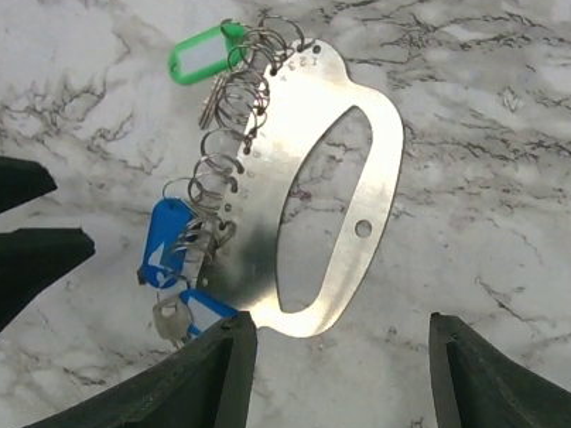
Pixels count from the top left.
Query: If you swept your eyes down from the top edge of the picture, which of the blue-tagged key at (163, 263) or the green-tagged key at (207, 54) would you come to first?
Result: The green-tagged key
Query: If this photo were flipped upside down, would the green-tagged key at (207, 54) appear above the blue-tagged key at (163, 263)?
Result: No
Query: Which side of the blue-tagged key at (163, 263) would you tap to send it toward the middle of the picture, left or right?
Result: Left
